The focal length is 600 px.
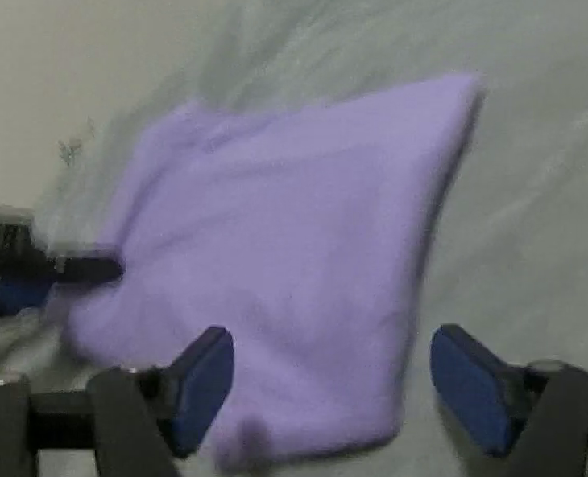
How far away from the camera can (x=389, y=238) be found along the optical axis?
0.683 ft

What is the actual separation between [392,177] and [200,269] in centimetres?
9.0

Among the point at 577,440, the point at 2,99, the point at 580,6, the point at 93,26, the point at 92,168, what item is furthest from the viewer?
the point at 93,26

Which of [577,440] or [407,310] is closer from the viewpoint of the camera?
[577,440]

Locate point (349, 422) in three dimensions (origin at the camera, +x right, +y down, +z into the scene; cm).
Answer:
(1.5, 5.4, 16.9)

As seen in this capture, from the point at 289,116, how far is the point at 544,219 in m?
0.159

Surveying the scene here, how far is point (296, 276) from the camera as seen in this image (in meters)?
0.221

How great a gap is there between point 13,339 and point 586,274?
0.295 meters

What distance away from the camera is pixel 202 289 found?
24.5 centimetres

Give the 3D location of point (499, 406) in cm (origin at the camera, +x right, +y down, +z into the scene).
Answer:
(3.3, 2.8, 9.2)

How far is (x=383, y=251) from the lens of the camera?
0.674 ft

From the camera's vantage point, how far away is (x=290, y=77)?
39.0cm

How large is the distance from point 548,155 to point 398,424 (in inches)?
4.72

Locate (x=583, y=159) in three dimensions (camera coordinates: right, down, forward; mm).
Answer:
(107, -28, 202)

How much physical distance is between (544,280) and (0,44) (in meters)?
1.099

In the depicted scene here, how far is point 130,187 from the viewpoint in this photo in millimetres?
322

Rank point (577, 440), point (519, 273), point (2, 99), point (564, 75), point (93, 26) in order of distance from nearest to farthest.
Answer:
point (577, 440), point (519, 273), point (564, 75), point (2, 99), point (93, 26)

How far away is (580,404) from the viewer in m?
0.079

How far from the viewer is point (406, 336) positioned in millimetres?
185

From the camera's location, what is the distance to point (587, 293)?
0.163m

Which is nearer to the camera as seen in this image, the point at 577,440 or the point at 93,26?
the point at 577,440

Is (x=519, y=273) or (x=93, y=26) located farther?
(x=93, y=26)

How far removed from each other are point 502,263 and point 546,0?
0.200 m
